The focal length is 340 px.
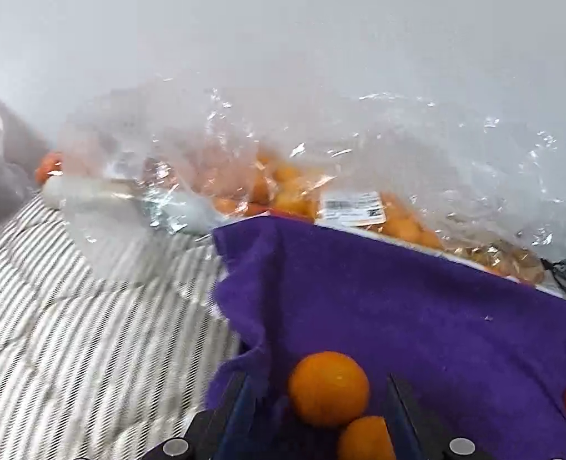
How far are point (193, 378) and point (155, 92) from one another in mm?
248

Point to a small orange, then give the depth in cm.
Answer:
[367, 449], 12.0 cm

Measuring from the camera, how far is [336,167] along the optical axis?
12.04 inches

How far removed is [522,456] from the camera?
0.462ft

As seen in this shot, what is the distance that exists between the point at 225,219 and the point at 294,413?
151 millimetres

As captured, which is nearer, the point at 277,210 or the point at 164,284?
the point at 164,284

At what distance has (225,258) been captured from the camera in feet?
0.744

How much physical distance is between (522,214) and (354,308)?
0.770ft

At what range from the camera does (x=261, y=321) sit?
0.535 ft

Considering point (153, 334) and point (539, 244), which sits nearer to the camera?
point (153, 334)

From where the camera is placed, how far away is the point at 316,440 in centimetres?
14.2

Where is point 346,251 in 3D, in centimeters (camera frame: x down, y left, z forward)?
(1.5, -4.6, 24.9)

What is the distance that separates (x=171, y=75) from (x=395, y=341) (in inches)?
14.16

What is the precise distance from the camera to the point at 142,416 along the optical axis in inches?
5.59

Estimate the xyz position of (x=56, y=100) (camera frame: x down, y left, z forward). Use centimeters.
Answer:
(-18.9, 30.4, 36.4)

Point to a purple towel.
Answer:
(424, 320)

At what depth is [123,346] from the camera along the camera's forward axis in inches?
6.87

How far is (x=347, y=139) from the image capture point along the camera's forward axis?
31.6 centimetres

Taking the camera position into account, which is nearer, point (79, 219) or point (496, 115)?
point (79, 219)
